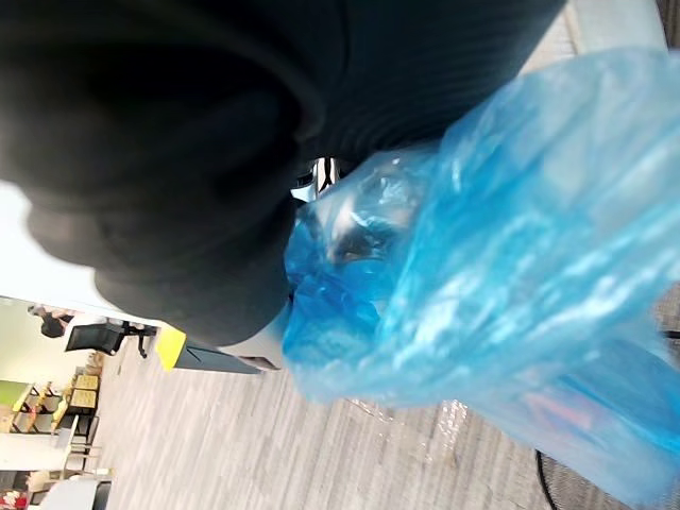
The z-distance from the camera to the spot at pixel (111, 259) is 6 cm.
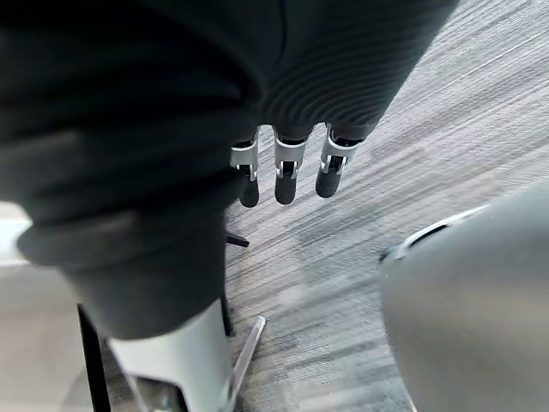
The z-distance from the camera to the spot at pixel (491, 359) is 15 cm.
